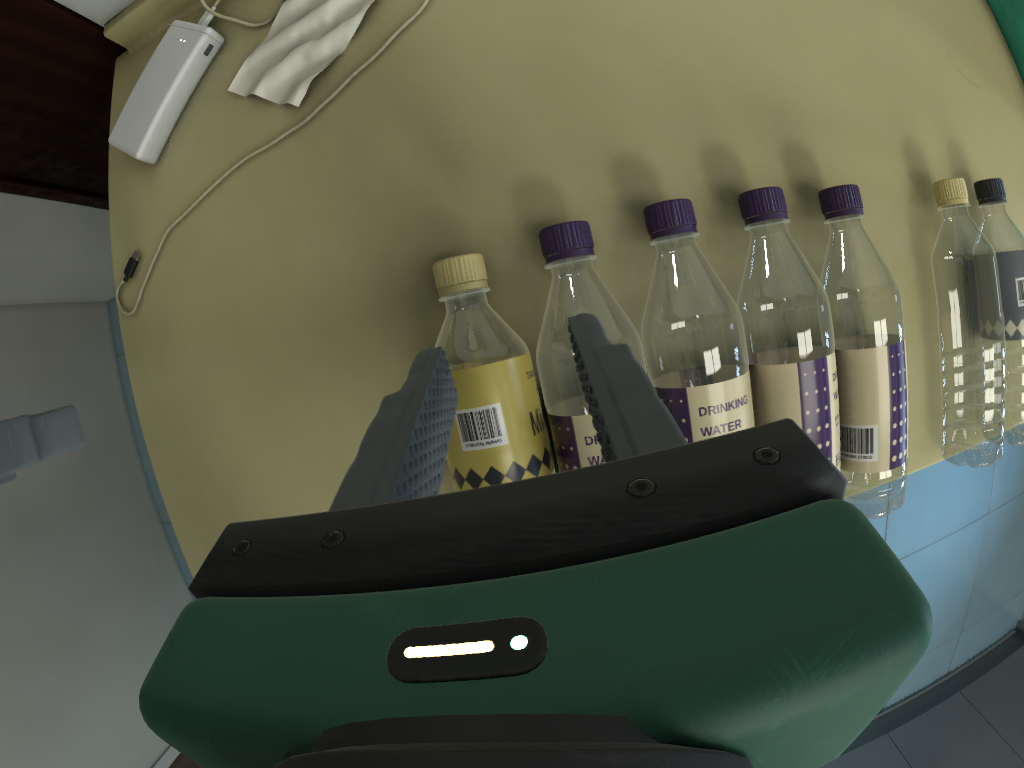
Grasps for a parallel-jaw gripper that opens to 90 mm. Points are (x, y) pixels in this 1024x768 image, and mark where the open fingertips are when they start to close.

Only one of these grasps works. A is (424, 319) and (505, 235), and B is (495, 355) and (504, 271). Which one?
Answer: A

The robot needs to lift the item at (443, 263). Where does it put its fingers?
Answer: [[461, 245], [469, 312]]

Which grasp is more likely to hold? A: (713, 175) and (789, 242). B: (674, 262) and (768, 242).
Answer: A

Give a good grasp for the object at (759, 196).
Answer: [[743, 181], [757, 243]]

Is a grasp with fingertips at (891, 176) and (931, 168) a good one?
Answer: No

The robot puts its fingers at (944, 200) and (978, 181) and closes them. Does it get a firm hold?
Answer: No

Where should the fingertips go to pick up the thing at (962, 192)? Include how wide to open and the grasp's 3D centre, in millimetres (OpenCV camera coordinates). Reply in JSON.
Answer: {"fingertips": [[934, 172], [942, 222]], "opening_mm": 43, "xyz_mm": [351, -153, 255]}

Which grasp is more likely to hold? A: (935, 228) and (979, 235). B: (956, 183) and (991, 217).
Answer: B

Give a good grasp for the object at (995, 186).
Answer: [[972, 170], [981, 220]]

